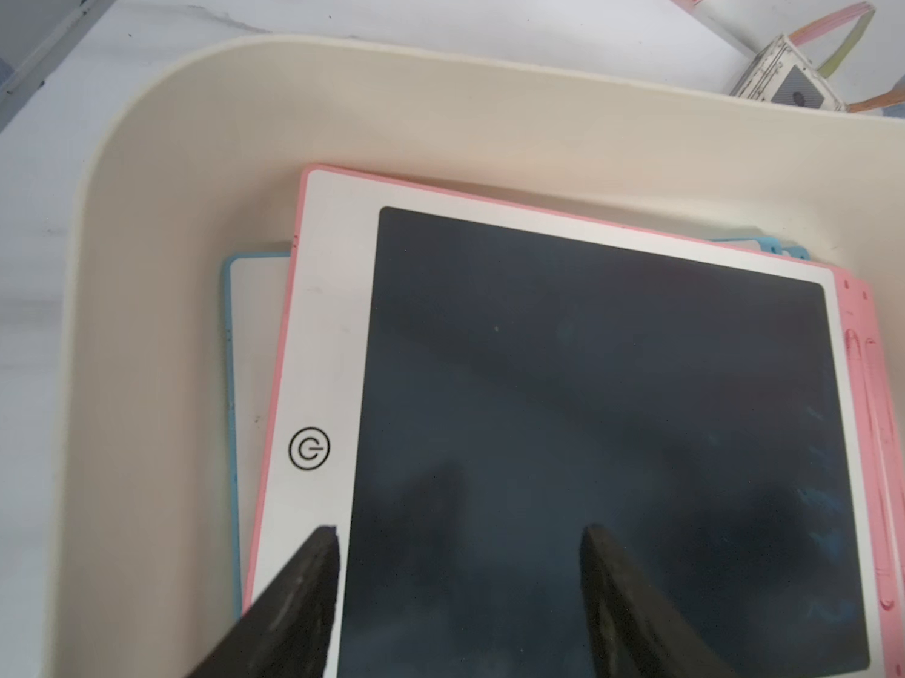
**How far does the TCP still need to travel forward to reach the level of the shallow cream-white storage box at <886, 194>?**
About 15.1 centimeters.

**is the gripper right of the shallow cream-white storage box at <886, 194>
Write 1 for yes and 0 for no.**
0

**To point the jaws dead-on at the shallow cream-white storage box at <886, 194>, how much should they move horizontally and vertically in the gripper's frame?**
21.8 centimeters right and 4.8 centimeters up.

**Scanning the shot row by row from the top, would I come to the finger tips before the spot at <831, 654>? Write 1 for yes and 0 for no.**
1.

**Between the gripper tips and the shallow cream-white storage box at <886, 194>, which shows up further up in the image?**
The shallow cream-white storage box at <886, 194>.

